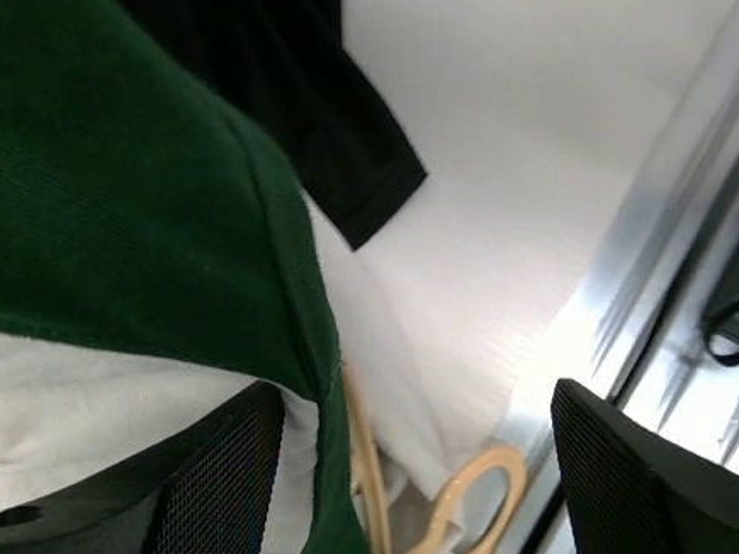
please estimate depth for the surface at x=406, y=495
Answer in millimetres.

275 mm

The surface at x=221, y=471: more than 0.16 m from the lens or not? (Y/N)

N

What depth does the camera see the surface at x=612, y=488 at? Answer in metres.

0.101 m

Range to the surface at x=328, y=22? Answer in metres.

0.347 m

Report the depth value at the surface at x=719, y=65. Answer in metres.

0.301 m

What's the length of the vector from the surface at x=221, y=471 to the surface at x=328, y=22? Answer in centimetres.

28.9 cm

